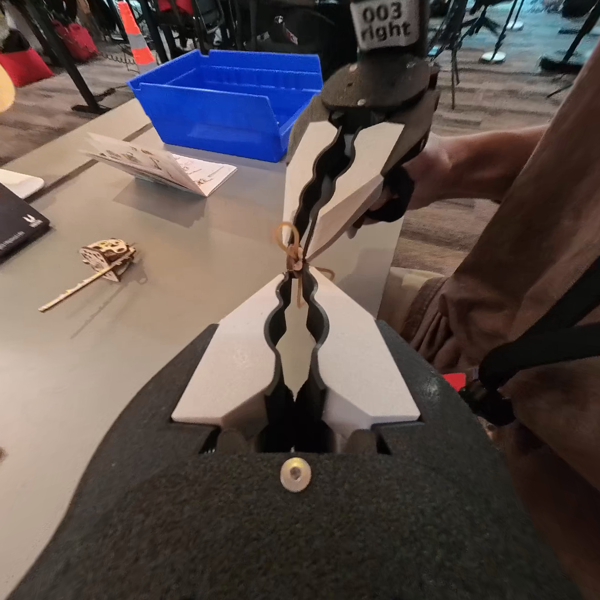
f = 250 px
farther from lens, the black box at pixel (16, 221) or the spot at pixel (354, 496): black box at pixel (16, 221)
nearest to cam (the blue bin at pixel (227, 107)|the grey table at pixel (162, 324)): grey table
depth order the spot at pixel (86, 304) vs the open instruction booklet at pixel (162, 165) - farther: open instruction booklet at pixel (162, 165)
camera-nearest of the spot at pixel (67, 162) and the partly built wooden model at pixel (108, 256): partly built wooden model at pixel (108, 256)
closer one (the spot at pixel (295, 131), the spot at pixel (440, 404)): spot at pixel (440, 404)
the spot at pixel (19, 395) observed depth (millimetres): 238
